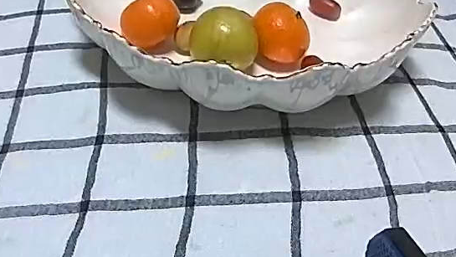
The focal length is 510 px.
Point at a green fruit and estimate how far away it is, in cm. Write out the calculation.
Position in the image: (226, 33)
Edges: (193, 28), (257, 43)
Size in the image = √((257 - 193)² + (43 - 28)²) = 66 px
Actual size ≈ 4.6 cm
Distance from the camera = focal length × actual size / size in the image = 510 × 4.6 / 66 = 35.5 cm
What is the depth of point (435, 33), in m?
0.42
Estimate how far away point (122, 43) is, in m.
0.30
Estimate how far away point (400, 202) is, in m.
0.28
